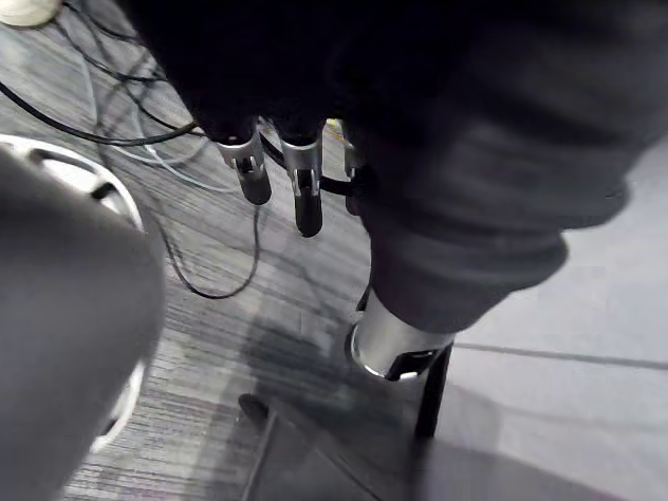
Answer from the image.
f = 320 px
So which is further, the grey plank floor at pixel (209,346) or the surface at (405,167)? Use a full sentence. Given the grey plank floor at pixel (209,346) and the surface at (405,167), the farther one from the lens is the grey plank floor at pixel (209,346).
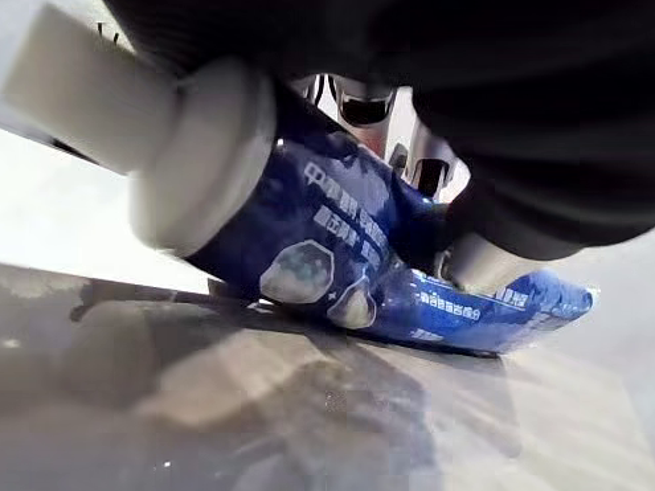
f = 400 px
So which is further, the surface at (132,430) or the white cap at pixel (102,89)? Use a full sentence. Given the surface at (132,430) and the white cap at pixel (102,89), the farther one from the lens is the surface at (132,430).
